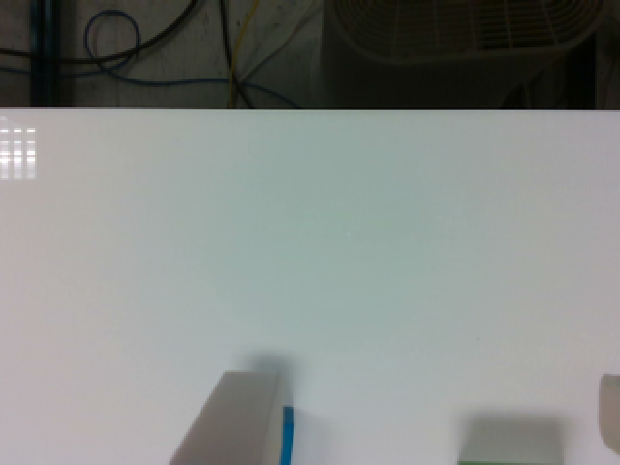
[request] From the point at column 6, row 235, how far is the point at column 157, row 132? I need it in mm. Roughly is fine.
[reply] 99 mm
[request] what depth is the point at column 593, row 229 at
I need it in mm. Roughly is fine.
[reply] 327 mm
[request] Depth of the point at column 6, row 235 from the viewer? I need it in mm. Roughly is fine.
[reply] 326 mm
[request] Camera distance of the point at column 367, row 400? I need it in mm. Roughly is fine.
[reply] 327 mm
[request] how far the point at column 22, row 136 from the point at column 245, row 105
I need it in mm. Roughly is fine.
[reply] 906 mm
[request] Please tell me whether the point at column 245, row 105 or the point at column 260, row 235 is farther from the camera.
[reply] the point at column 245, row 105
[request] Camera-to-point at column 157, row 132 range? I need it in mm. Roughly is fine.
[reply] 327 mm
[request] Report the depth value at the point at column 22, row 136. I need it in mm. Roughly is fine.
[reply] 327 mm
